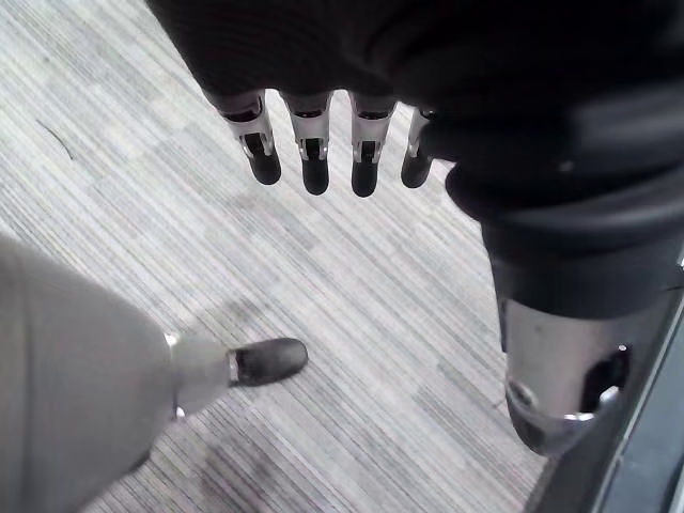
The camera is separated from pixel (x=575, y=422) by 3.7 in.
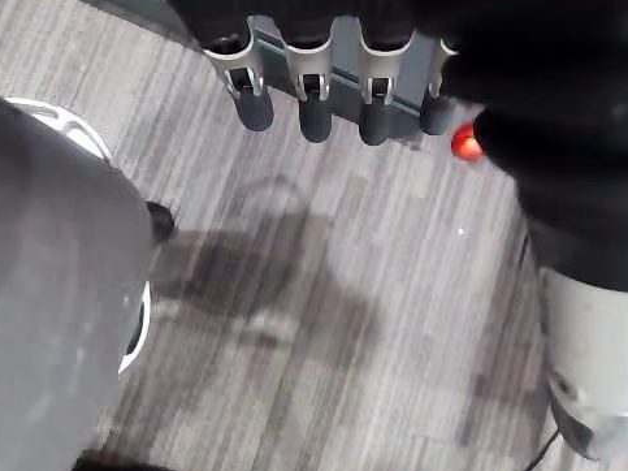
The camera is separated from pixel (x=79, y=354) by 6.1 in.
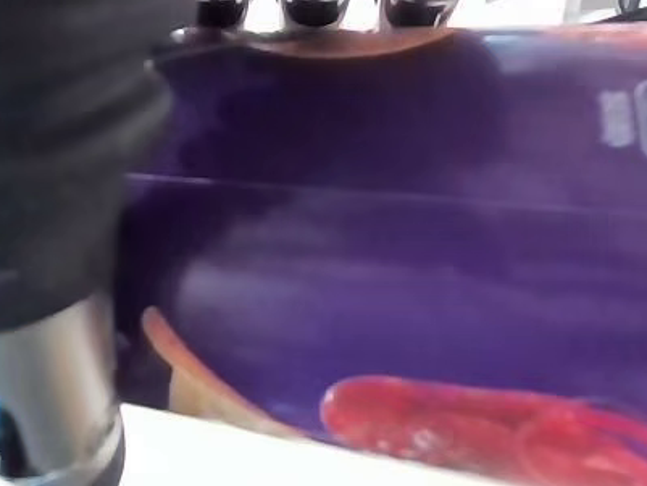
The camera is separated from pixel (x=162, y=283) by 3.0 in.
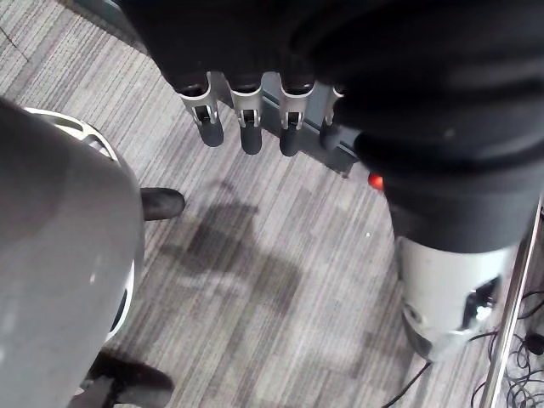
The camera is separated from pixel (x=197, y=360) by 22.3 in.
